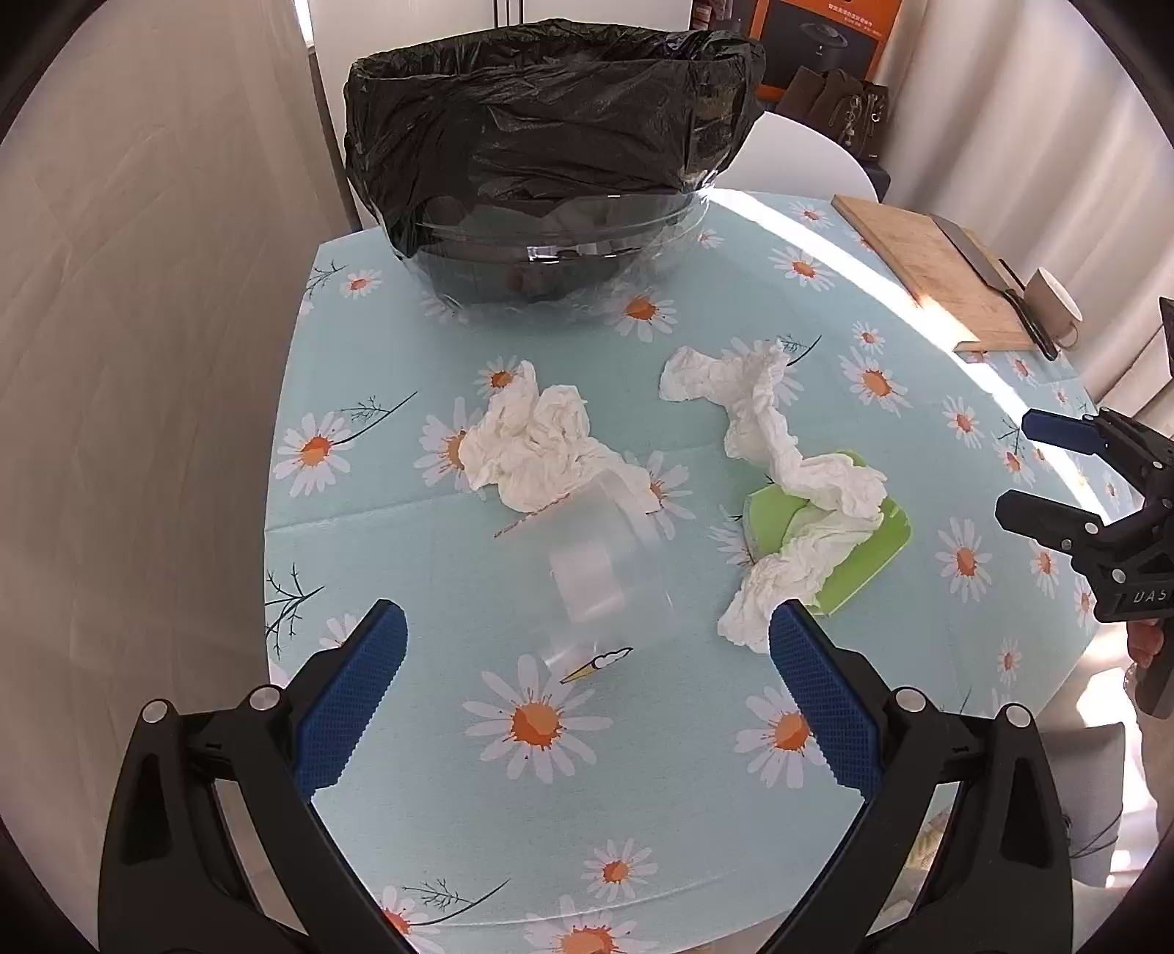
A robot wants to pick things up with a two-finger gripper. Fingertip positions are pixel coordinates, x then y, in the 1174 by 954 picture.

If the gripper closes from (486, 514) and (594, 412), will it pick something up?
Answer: Yes

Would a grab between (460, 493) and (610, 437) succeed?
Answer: Yes

